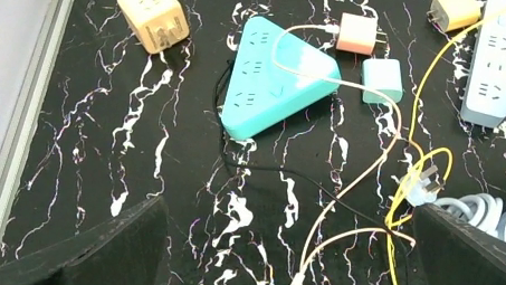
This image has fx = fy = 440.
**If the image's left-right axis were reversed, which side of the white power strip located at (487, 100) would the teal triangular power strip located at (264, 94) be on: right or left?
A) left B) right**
B

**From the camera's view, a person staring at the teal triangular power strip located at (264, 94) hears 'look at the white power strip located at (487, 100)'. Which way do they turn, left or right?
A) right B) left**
A

